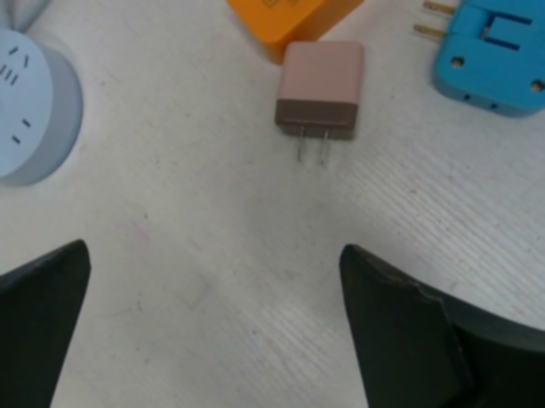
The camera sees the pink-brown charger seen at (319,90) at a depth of 21.4 centimetres.
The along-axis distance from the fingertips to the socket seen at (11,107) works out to 14.0 centimetres.
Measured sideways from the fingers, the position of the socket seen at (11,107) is 13.6 centimetres left.
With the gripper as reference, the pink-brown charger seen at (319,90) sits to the right.
